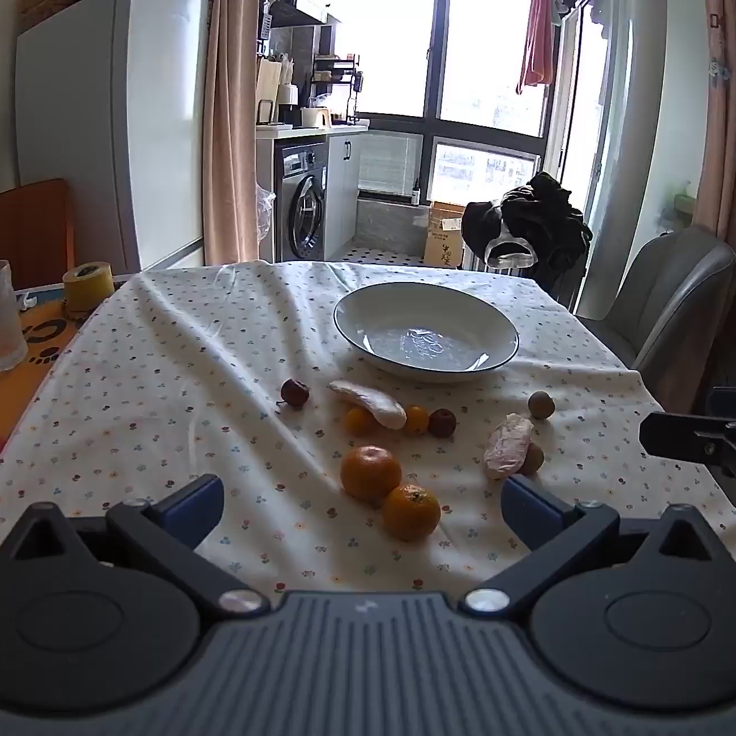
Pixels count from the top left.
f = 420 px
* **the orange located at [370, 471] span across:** 4.3 centimeters.
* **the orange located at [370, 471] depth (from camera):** 28.8 centimeters.
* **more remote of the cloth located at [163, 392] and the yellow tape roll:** The yellow tape roll.
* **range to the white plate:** 50.7 centimeters.
